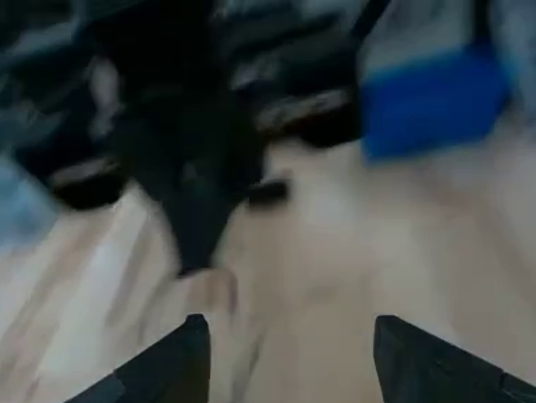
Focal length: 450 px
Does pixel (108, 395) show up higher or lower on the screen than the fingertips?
Lower
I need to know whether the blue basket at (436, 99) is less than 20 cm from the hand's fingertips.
No
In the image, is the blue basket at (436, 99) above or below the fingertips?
Above
